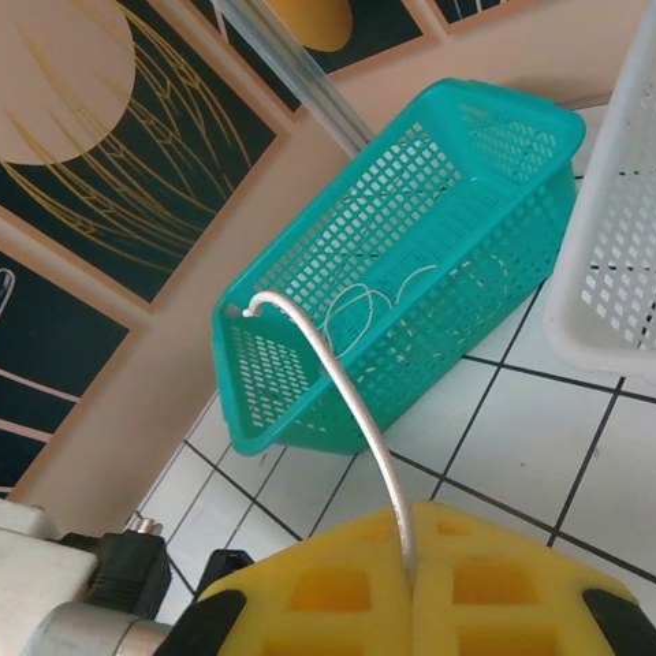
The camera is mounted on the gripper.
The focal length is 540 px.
Prompt: Which vertical line of a 3x3 composition grid lies closer to the teal basket near x=444, y=219: right or left?
Response: Right

Prompt: If an object at the centre and the teal basket near x=444, y=219 were listed from right to left, would the teal basket near x=444, y=219 be listed before or after the centre object?
Response: Before

